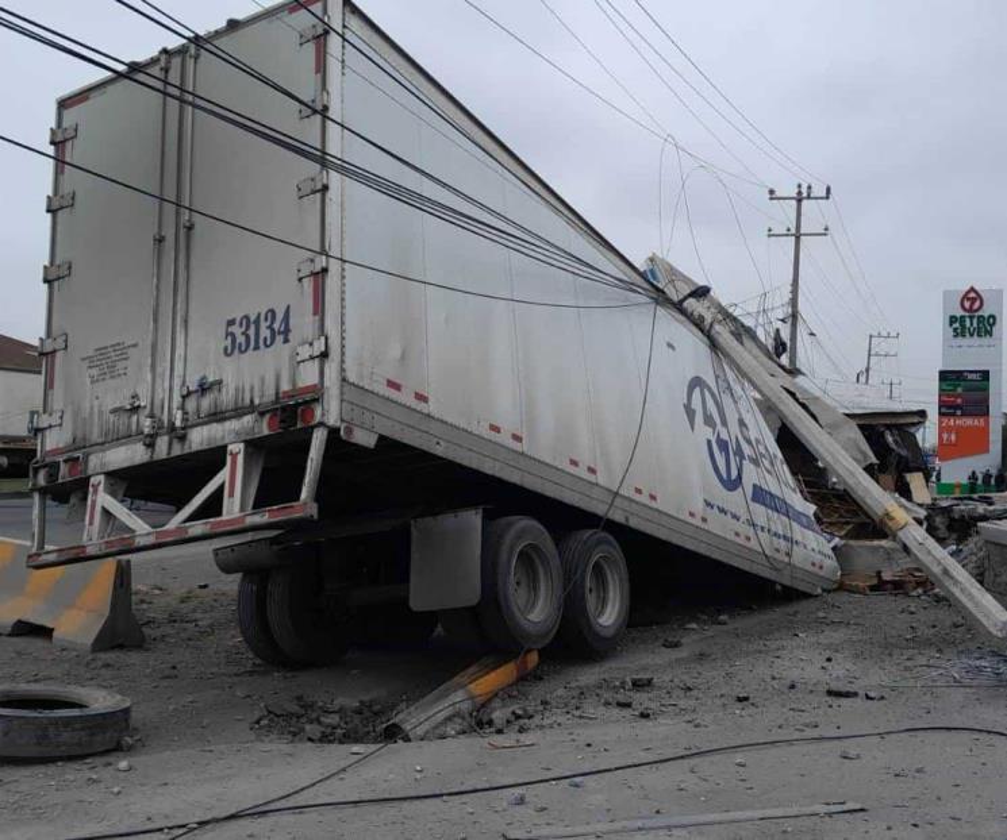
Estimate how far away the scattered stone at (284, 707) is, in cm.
737.1
